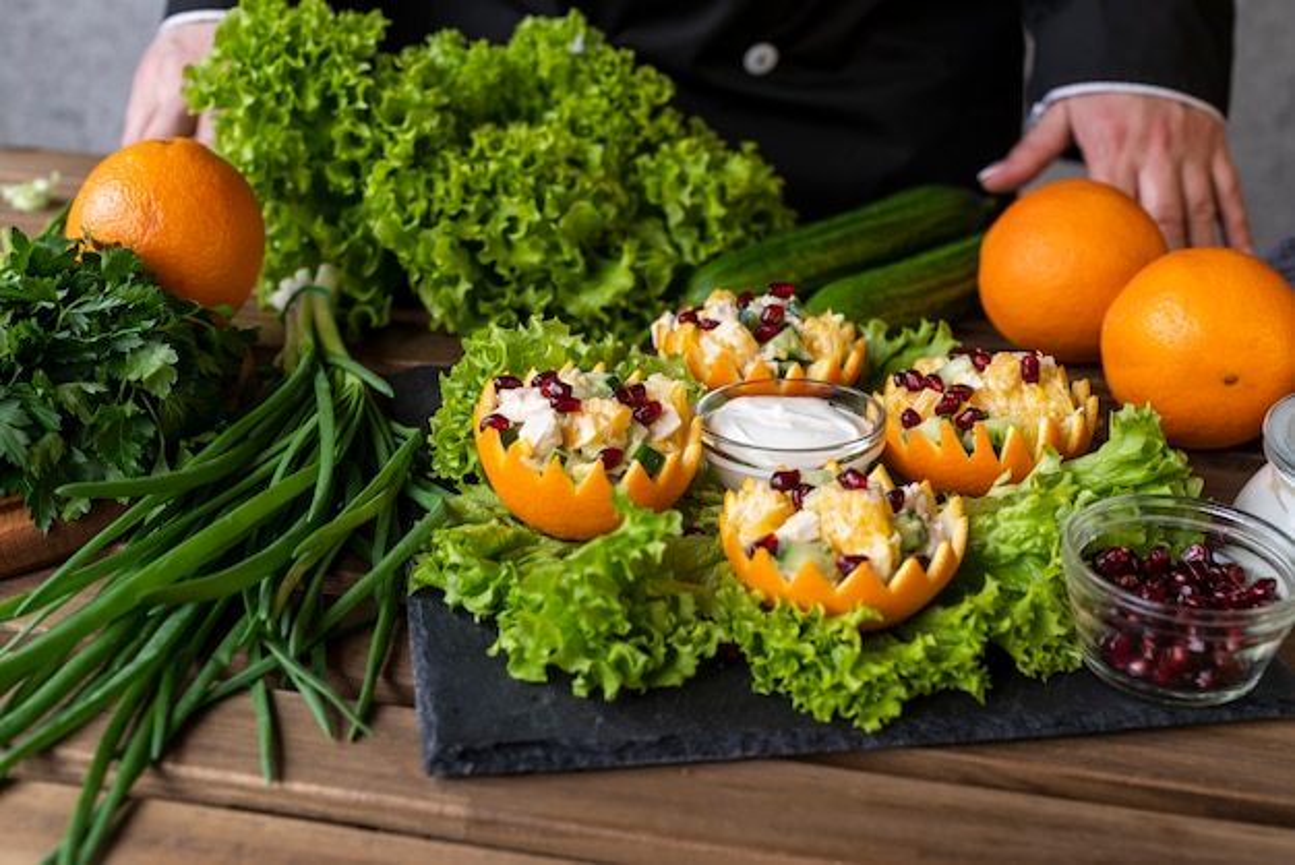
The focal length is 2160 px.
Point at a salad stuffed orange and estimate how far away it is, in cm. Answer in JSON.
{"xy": [845, 541], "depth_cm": 73.2}
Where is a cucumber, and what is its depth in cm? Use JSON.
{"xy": [845, 243], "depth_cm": 107.0}
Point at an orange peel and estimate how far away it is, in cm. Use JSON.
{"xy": [857, 580], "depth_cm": 71.7}
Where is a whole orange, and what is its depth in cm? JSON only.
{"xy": [176, 218], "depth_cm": 89.8}
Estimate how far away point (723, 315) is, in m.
0.919
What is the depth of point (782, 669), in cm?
72.4
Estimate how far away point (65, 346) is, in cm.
81.1
